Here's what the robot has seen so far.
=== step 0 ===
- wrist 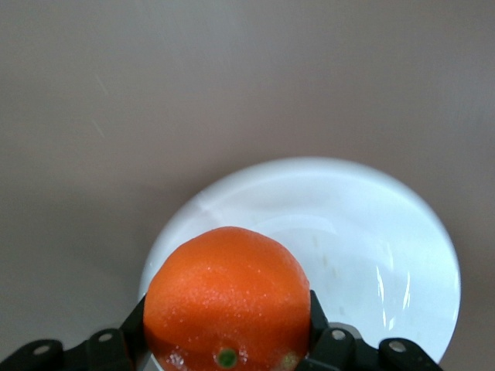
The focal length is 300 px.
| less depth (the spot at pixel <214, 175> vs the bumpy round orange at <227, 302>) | the bumpy round orange at <227, 302> |
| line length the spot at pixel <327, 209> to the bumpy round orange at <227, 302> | 145 millimetres |
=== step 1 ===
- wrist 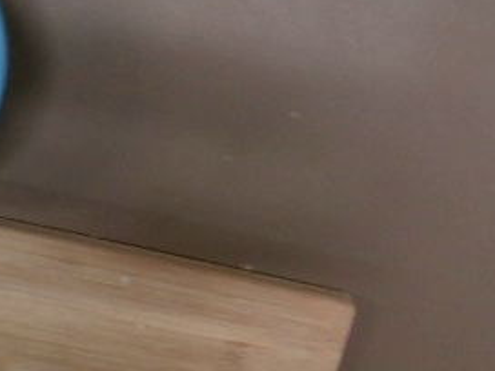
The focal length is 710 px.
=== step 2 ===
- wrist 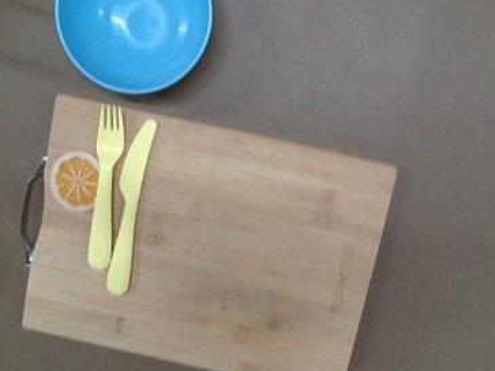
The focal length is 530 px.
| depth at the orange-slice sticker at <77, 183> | 513 millimetres |
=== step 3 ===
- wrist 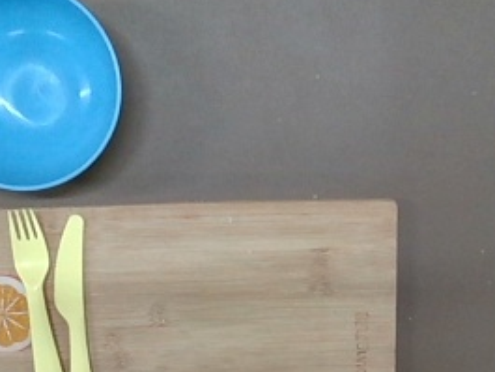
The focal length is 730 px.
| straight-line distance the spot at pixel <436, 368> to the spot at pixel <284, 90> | 246 millimetres |
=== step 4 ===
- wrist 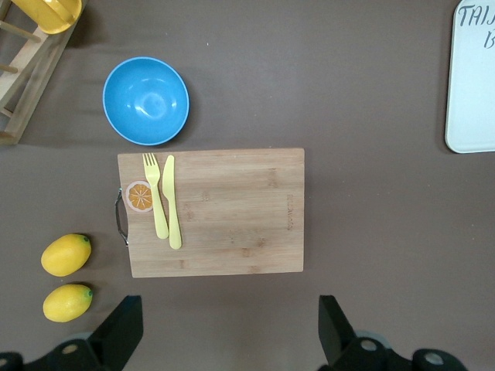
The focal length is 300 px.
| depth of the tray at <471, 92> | 537 millimetres |
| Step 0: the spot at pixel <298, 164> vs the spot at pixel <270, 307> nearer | the spot at pixel <270, 307> |
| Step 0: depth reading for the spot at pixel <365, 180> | 230 millimetres |
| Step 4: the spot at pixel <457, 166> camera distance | 565 millimetres |
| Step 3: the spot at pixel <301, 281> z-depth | 541 millimetres |
